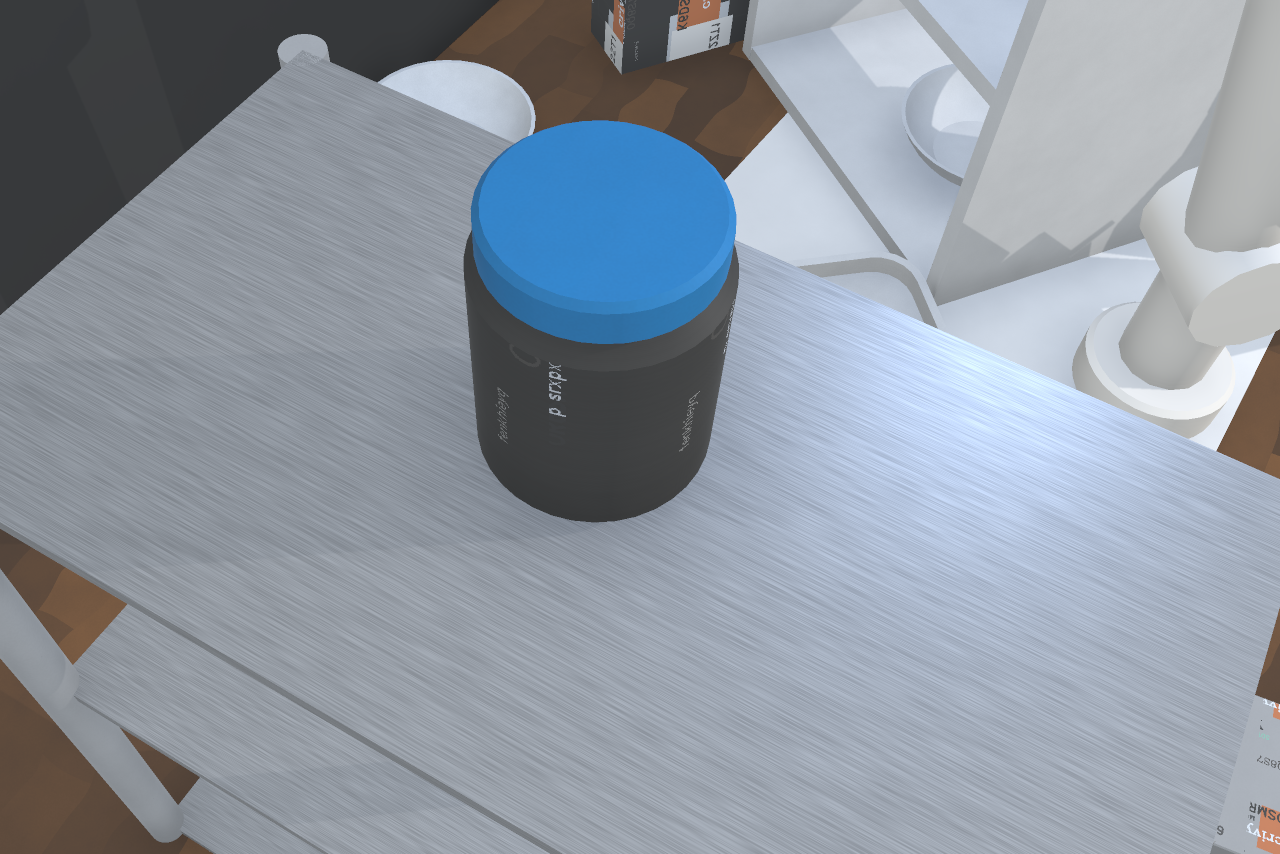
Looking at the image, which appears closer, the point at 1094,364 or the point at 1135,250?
the point at 1094,364

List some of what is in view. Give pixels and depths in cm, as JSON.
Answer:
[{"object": "jar", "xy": [598, 316], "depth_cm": 29.2}]

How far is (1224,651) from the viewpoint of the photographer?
1.173 ft

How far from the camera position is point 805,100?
1009 mm

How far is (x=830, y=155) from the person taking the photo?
975 millimetres

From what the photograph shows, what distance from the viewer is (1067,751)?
13.31 inches

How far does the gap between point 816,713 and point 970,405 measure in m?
0.119

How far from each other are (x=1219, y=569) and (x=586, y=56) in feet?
2.585

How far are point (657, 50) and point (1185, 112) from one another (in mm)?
409

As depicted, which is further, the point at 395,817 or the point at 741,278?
the point at 395,817

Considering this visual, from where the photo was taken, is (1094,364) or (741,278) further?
(1094,364)

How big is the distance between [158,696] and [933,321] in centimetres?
57.1

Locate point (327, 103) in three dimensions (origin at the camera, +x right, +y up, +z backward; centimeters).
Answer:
(-11.5, 11.9, -46.5)

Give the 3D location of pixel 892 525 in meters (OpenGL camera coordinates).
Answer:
(0.075, -0.029, -0.375)

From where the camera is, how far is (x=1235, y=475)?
15.46 inches

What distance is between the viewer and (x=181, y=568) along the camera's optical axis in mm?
354

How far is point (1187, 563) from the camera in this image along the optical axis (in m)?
0.374

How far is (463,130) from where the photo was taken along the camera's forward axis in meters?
0.461
